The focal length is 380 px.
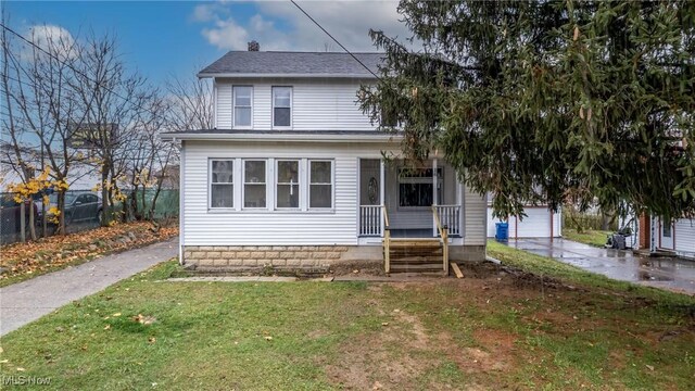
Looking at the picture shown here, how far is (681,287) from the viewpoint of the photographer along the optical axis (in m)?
8.83

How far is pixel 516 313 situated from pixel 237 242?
22.5ft

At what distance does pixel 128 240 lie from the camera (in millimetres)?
13930

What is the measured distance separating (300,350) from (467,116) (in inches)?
143

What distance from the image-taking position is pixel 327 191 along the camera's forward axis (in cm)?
1012

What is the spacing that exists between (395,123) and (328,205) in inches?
151

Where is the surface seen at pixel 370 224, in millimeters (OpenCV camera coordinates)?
(629, 775, 10211)

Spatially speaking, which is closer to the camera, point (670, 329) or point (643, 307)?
point (670, 329)

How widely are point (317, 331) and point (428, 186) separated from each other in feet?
26.9

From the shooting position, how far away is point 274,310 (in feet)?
20.2

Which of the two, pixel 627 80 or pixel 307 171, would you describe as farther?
pixel 307 171

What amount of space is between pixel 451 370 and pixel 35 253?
440 inches

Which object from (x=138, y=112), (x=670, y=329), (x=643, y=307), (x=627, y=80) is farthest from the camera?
(x=138, y=112)

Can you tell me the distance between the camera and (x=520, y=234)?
20734mm

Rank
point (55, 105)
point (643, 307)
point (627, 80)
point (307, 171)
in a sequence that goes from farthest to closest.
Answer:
point (55, 105) → point (307, 171) → point (643, 307) → point (627, 80)

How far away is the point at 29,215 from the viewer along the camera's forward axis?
11867 mm

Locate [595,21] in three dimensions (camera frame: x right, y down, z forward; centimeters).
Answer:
(248, -174, 379)

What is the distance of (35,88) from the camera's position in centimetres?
1332

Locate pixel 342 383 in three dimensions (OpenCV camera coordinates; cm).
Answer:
(-5, 188, 379)

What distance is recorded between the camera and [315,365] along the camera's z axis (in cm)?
417

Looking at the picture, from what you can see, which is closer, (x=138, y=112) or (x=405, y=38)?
(x=405, y=38)

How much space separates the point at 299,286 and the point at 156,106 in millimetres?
15515

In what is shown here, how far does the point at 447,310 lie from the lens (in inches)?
243
